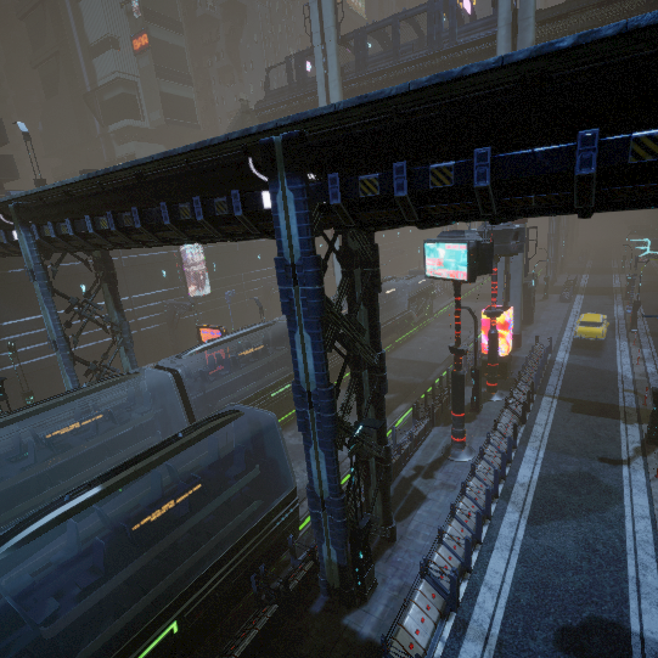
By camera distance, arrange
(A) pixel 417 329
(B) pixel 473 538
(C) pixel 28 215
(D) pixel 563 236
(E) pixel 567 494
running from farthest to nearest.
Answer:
(D) pixel 563 236, (A) pixel 417 329, (C) pixel 28 215, (E) pixel 567 494, (B) pixel 473 538

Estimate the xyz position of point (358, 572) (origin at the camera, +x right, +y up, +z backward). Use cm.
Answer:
(84, -681, -1068)

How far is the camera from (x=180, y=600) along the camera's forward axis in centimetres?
951

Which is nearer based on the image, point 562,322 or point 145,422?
point 145,422

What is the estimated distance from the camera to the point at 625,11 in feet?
71.4

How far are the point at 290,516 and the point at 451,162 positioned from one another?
11.5 meters

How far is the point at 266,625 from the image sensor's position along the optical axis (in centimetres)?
992

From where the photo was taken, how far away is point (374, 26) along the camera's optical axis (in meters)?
29.7

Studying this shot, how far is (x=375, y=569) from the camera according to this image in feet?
38.6

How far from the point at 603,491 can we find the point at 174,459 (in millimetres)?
16985

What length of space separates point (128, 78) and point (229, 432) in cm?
5203

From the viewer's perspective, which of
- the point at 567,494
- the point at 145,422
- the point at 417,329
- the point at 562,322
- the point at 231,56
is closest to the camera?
the point at 567,494

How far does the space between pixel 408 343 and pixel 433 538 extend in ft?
79.9

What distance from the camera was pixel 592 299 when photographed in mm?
40428

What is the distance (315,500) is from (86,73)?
2547 inches

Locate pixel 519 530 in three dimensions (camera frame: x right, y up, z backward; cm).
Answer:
(638, -674, -1248)

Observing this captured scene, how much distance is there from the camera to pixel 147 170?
11.1 metres

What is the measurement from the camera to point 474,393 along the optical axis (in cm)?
1994

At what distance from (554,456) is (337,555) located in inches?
432

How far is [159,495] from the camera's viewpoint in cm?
1085

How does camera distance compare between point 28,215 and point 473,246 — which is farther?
point 28,215

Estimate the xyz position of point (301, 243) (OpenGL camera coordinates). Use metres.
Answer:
(-0.56, 1.76, -8.17)

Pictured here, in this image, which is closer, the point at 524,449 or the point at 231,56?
the point at 524,449
